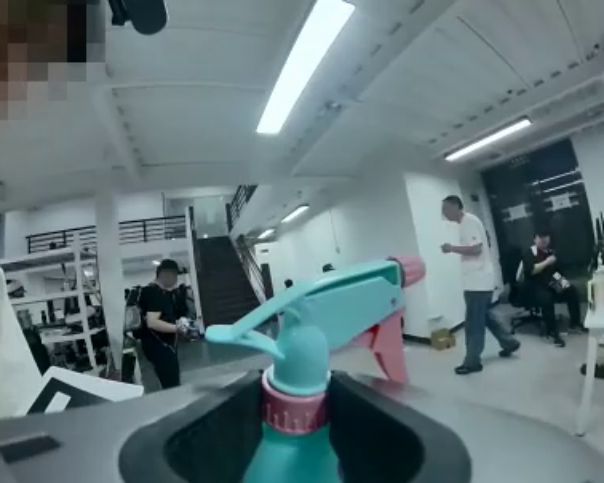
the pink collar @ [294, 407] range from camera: 0.09 m
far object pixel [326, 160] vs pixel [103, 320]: Pixel [326, 160]
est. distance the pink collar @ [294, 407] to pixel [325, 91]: 2.65 m
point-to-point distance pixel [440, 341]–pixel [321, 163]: 3.07 m
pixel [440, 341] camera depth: 2.77 m
